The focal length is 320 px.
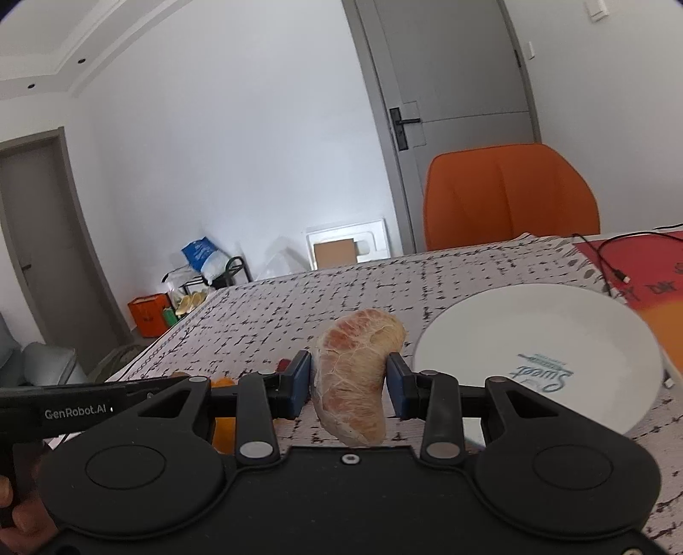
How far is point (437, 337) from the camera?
0.265 meters

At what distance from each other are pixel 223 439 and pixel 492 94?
1.800 m

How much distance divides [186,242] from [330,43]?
5.312ft

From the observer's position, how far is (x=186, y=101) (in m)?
1.626

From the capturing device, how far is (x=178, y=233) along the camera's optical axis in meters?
2.038

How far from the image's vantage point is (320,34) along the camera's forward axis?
1361 mm

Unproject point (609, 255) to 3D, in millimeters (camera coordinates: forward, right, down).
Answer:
(372, 401, -42)

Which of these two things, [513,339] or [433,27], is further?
[433,27]

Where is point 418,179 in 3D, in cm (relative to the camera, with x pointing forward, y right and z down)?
(162.1, 36.2, -55.0)

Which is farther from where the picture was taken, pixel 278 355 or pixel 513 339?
pixel 278 355

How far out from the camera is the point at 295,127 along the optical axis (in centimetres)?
162.1

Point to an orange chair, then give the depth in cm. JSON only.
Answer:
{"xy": [512, 197], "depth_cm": 72.2}

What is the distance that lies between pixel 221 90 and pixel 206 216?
2.766 feet

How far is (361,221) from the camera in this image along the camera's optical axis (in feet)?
5.864

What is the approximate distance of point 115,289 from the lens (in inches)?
89.23

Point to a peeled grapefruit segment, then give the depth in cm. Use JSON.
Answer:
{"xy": [354, 376], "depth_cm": 11.7}

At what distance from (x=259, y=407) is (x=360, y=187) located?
5.661ft

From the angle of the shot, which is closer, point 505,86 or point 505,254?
point 505,254

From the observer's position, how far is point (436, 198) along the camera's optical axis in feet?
2.292

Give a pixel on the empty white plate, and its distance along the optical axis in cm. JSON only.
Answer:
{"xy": [533, 337], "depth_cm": 26.0}
